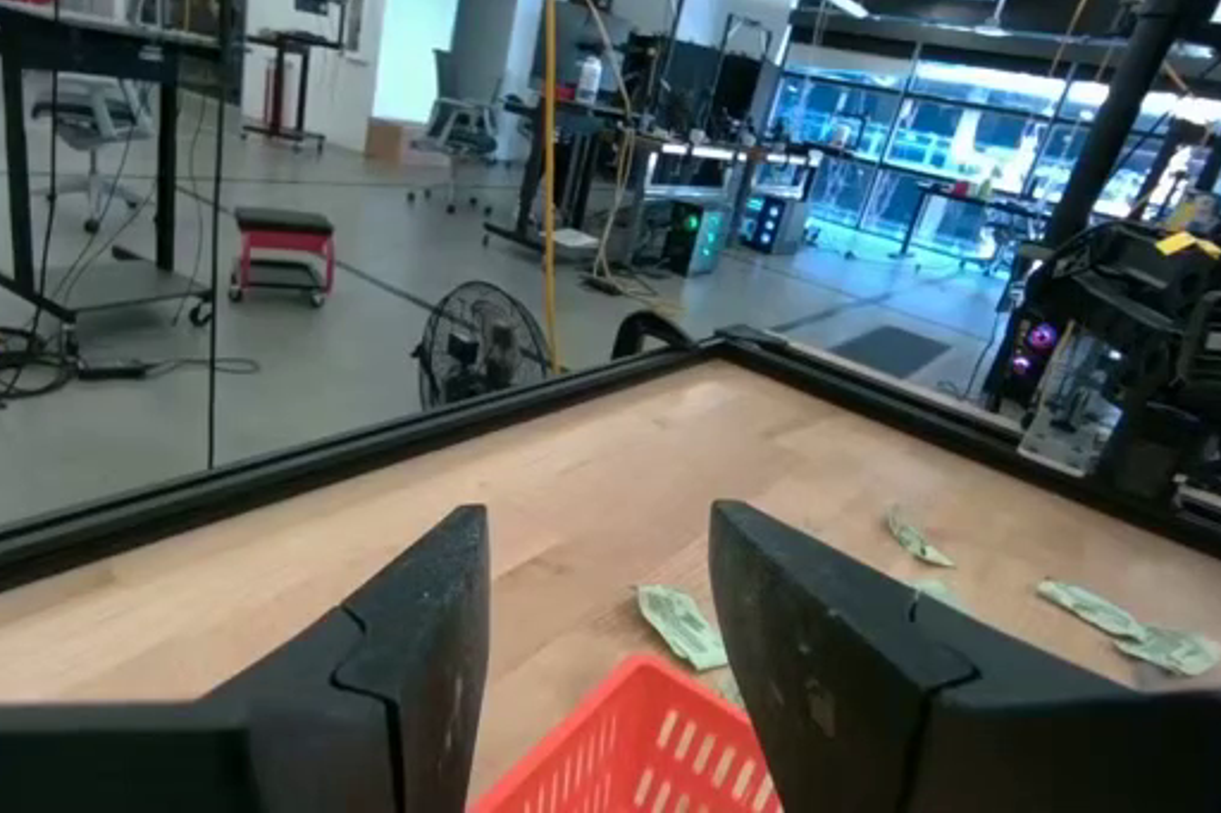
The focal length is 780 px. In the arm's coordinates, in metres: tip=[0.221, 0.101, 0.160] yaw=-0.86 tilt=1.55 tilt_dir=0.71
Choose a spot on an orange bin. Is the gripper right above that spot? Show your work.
Orange bin: pixel (652, 749)
Going straight down, the gripper lands: below the picture
Offset right in the picture ≈ 0.063 m
Offset up in the picture ≈ 0.104 m
Picture right, in the arm's axes = (cos(yaw), sin(yaw)) = (cos(-0.86), sin(-0.86)) = (0.652, -0.758)
Picture up, in the arm's axes = (-sin(yaw), cos(yaw)) = (0.758, 0.652)
Move = offset right × picture right + offset up × picture up = 0.063 × (0.652, -0.758) + 0.104 × (0.758, 0.652) = (0.120, 0.020) m
Goal = tip + move = (0.221, 0.101) + (0.120, 0.020) = (0.341, 0.121) m
Length of the move = √(0.120² + 0.020²) = 0.122 m
Lined up (within 0.02 m)? 0.122 ≥ 0.02, so no
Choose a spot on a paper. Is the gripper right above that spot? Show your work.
Paper: pixel (668, 606)
Going straight down, the gripper lands: below the picture
Offset right in the picture ≈ 0.099 m
Offset up in the picture ≈ 0.228 m
Picture right, in the arm's axes = (cos(yaw), sin(yaw)) = (cos(-0.86), sin(-0.86)) = (0.652, -0.758)
Picture up, in the arm's axes = (-sin(yaw), cos(yaw)) = (0.758, 0.652)
Move = offset right × picture right + offset up × picture up = 0.099 × (0.652, -0.758) + 0.228 × (0.758, 0.652) = (0.237, 0.074) m
Goal = tip + move = (0.221, 0.101) + (0.237, 0.074) = (0.458, 0.175) m
Length of the move = √(0.237² + 0.074²) = 0.248 m
Lined up (within 0.02 m)? 0.248 ≥ 0.02, so no
